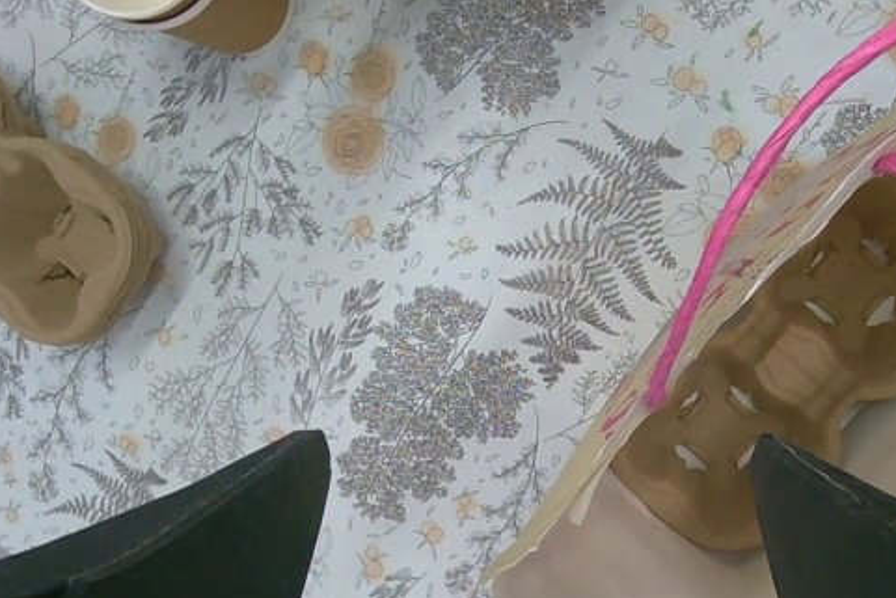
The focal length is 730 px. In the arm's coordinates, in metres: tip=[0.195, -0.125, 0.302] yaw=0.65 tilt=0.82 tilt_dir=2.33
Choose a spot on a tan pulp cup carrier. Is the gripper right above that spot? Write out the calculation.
Tan pulp cup carrier: at (807, 351)
Going straight down, the gripper lands at: (604, 362)
Gap right in the image ≈ 0.113 m
Gap up in the image ≈ 0.008 m
Image right, in the arm's axes = (cos(yaw), sin(yaw)) = (cos(0.65), sin(0.65)) = (0.796, 0.605)
Image up, in the arm's axes = (-sin(yaw), cos(yaw)) = (-0.605, 0.796)
Move = gap right × image right + gap up × image up = 0.113 × (0.796, 0.605) + 0.008 × (-0.605, 0.796) = (0.085, 0.075) m
Goal = tip + move = (0.195, -0.125) + (0.085, 0.075) = (0.280, -0.050) m
Distance to move = √(0.085² + 0.075²) = 0.113 m
Lined up (within 0.02 m)? 0.113 ≥ 0.02, so no
